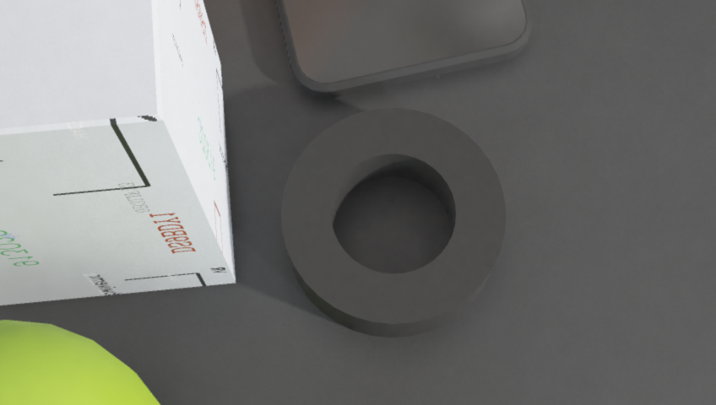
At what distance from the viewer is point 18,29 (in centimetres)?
20.3

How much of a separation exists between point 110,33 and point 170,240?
7.7cm

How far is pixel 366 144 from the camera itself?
0.308 meters

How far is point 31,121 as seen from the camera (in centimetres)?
19.8

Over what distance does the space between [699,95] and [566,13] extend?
44 mm

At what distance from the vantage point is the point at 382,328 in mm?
301

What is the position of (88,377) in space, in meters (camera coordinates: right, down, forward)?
(-0.057, 0.037, 0.249)

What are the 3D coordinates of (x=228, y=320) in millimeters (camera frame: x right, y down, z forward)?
(-34, 31, 313)

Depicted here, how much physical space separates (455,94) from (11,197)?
142mm

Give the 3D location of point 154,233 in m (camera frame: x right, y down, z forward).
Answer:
(-0.045, 0.007, 0.263)

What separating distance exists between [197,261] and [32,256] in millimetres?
40

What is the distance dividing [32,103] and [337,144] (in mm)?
119

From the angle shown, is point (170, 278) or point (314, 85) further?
point (314, 85)

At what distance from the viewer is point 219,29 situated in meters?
0.338

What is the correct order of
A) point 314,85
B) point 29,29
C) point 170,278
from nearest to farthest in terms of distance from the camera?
point 29,29 < point 170,278 < point 314,85

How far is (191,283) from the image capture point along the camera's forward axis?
312 millimetres

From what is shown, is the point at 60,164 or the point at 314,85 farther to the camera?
the point at 314,85

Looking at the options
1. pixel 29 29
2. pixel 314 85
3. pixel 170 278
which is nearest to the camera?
pixel 29 29

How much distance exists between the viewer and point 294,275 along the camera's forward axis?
1.040 feet

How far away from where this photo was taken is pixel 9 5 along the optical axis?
0.671ft

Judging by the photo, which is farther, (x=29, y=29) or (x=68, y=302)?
(x=68, y=302)

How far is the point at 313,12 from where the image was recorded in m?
0.330

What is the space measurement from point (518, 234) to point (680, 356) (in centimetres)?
5.3
